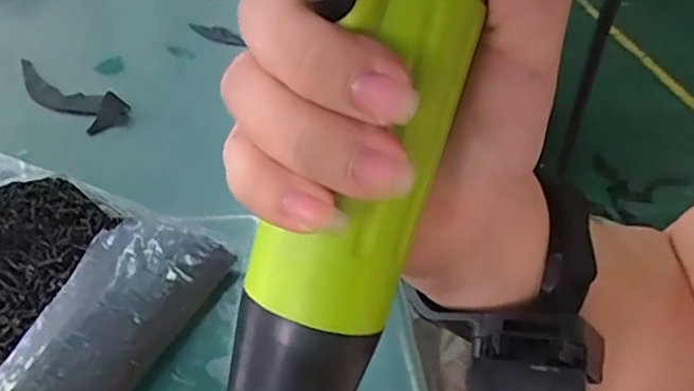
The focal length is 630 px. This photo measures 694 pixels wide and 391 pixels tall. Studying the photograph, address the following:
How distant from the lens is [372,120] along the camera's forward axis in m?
0.137

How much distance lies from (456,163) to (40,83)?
51.6 centimetres

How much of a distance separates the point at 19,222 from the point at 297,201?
319mm

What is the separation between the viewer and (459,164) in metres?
0.176

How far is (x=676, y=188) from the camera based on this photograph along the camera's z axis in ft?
5.961

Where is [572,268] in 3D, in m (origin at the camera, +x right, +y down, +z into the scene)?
(0.076, 0.025, 0.216)

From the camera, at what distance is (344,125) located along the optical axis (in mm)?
136

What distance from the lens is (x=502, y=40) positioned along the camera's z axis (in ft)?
0.510

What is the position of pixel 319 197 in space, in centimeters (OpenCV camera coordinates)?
(-0.6, 0.0, 14.1)

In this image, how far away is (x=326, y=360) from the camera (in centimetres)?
15.6

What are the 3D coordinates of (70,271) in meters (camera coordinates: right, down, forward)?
(-0.163, 0.045, 0.365)

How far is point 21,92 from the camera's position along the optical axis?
0.566 meters

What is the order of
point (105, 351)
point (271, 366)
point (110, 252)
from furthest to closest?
point (110, 252)
point (105, 351)
point (271, 366)

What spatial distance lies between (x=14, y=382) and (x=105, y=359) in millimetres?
44

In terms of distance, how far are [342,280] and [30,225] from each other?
0.312 metres

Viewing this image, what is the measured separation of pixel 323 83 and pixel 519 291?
0.389 feet

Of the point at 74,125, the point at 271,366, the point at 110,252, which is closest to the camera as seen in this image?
the point at 271,366

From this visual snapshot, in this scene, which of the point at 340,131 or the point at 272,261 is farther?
the point at 272,261

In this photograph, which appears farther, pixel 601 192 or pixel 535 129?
pixel 601 192

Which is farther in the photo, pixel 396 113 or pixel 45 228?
pixel 45 228

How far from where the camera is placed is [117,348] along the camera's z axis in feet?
1.091

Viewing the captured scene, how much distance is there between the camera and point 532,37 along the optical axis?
15.2 cm
